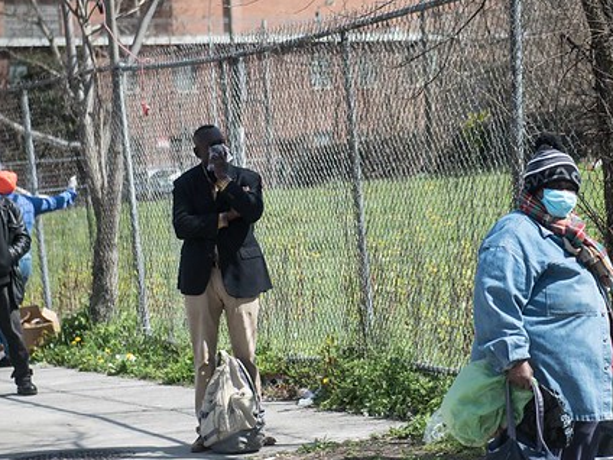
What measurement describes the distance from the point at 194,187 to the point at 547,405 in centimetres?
394

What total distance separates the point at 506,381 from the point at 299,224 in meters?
5.93

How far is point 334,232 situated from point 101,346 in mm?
4161

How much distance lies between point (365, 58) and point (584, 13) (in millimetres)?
2744

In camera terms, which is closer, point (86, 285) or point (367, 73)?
point (367, 73)

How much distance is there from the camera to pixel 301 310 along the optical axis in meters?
11.3

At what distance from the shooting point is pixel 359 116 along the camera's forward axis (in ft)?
33.2

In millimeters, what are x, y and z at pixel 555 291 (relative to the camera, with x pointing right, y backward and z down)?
(1026, -5587, 253)

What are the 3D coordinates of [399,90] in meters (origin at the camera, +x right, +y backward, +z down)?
(0.65, -9.55, -0.97)

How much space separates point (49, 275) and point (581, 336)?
11812 millimetres

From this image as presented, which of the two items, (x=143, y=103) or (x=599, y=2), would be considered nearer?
(x=599, y=2)

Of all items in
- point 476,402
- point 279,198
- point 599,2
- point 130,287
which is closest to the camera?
point 476,402

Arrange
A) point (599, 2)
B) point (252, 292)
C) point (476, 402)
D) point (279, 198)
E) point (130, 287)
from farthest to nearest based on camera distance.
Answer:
1. point (130, 287)
2. point (279, 198)
3. point (252, 292)
4. point (599, 2)
5. point (476, 402)

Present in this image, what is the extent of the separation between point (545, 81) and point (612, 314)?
7.38ft

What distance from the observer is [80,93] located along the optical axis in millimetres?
15244

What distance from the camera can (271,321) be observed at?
11.8 metres

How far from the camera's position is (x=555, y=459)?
547 cm

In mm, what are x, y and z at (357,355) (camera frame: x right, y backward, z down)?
(390, -10435, 953)

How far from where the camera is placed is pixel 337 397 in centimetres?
1010

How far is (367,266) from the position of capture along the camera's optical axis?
10258 millimetres

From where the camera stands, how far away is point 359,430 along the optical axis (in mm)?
9187

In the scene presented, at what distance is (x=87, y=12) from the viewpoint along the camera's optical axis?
16.3 m

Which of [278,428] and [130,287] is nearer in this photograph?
[278,428]
